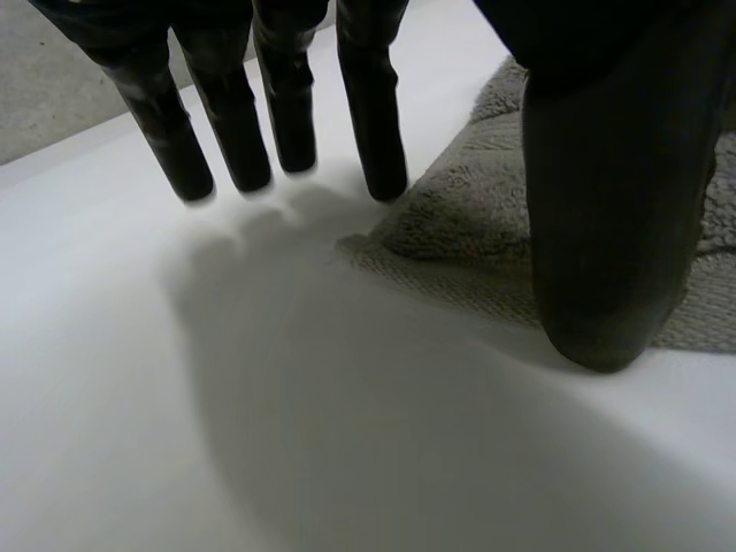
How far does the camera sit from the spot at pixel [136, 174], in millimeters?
373 millimeters

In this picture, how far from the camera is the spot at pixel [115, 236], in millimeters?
306 millimeters

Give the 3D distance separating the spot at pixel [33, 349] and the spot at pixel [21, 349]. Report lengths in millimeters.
8 millimeters

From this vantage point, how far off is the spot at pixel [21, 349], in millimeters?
238 millimeters

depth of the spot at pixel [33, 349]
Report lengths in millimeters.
236 millimeters

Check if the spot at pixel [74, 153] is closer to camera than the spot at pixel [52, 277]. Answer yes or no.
no

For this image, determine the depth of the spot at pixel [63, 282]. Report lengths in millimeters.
276 millimeters

